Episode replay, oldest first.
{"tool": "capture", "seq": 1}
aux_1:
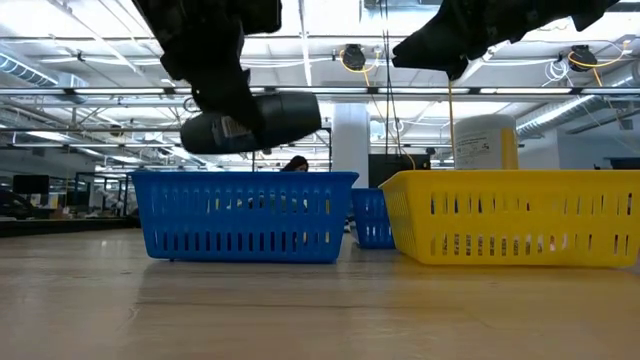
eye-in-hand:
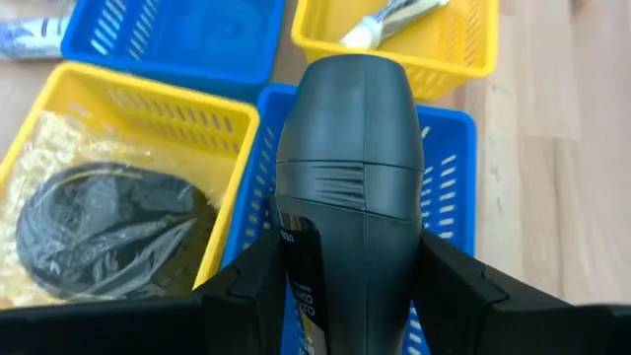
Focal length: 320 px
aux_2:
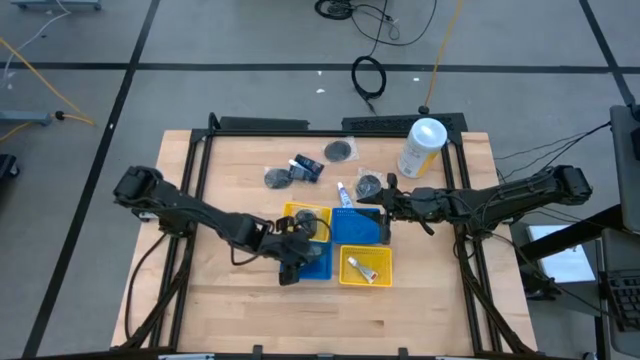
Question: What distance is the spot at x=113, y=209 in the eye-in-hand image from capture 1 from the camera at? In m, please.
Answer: 0.17

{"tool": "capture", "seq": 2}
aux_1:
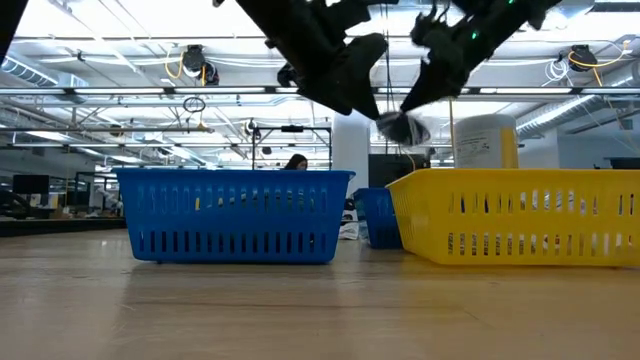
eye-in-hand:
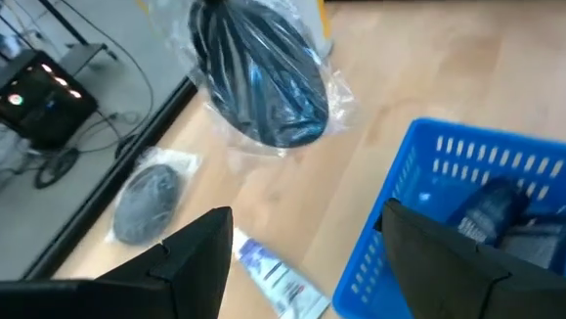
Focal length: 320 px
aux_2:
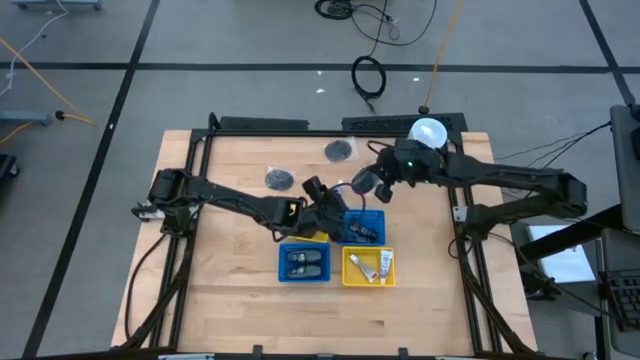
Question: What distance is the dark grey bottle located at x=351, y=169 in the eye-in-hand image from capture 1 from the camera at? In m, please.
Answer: 0.08

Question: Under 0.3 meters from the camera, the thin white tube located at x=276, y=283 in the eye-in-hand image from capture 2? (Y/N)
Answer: Y

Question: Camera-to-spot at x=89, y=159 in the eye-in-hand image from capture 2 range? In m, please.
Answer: 1.90

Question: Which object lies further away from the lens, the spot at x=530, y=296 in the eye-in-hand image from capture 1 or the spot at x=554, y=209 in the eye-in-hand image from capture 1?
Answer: spot at x=554, y=209 in the eye-in-hand image from capture 1

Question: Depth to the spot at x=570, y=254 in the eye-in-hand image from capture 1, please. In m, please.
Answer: 0.21

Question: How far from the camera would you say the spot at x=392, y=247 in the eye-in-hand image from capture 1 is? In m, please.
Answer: 0.08

